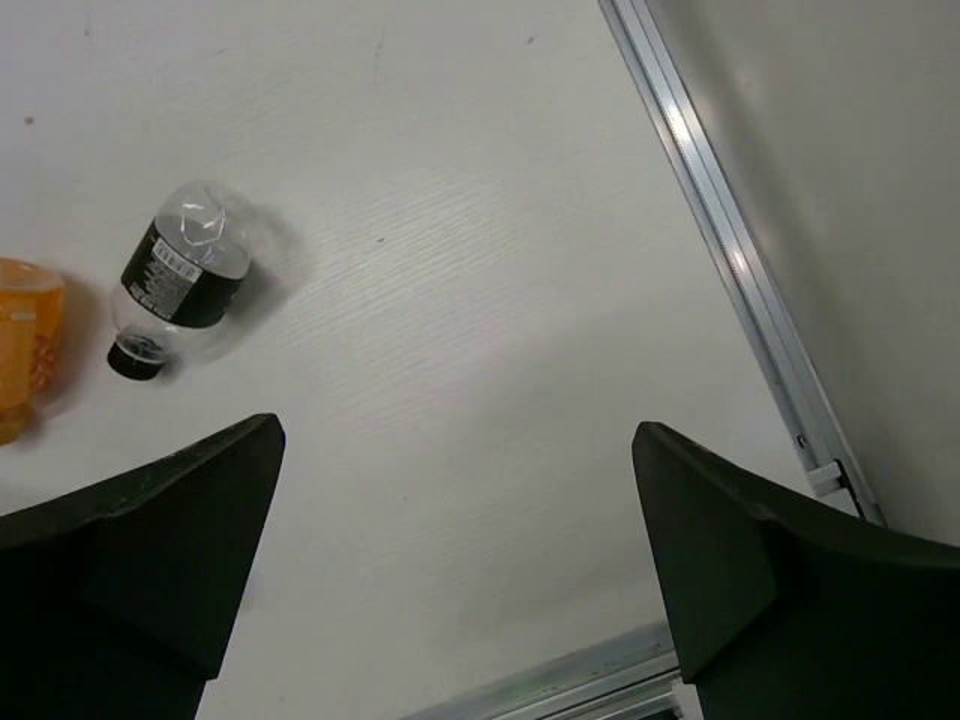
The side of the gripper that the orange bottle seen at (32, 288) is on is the left.
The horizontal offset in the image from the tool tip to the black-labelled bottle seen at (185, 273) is one hundred sixty-six millimetres left.
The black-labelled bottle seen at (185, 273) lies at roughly three hundred thirty-eight millimetres from the camera.
